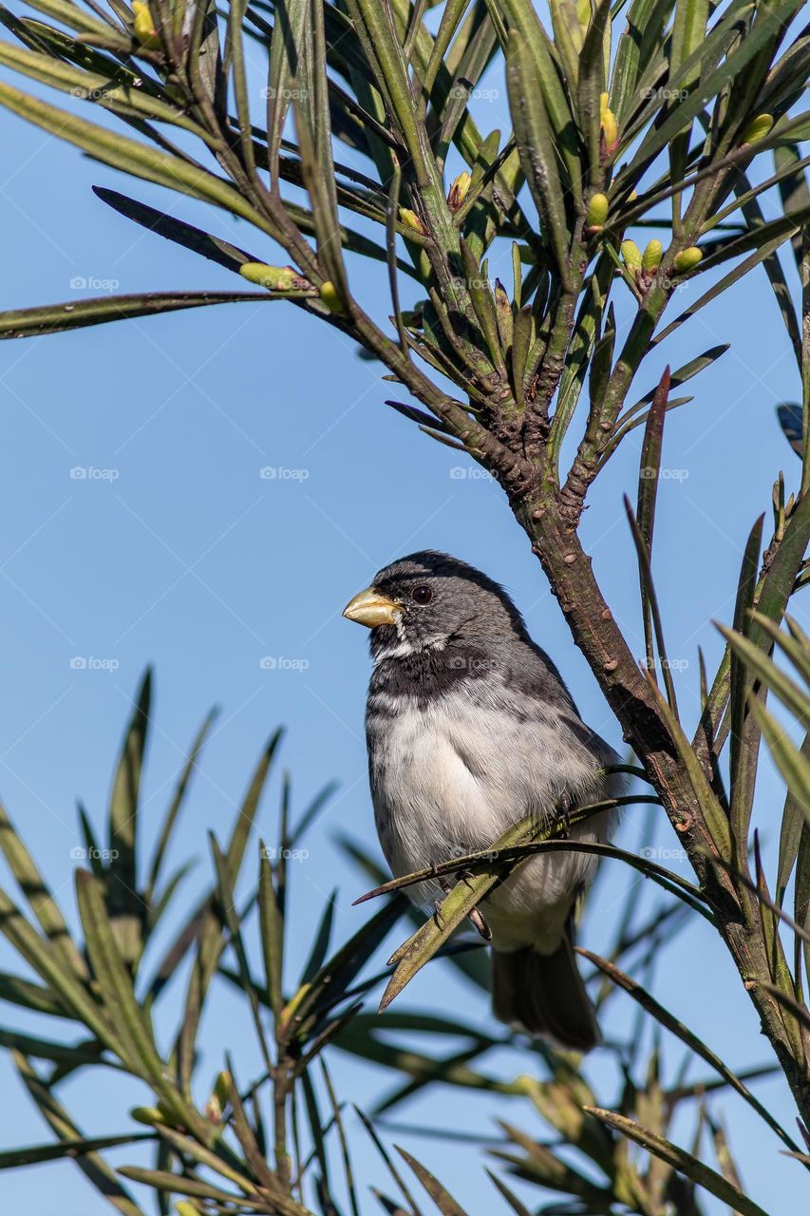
Q: Looking at the perched bird near [481, 769], how wide is it?
A: Approx. 44 millimeters
Q: i need the depth for the perched bird near [481, 769]
A: Approx. 301 millimeters
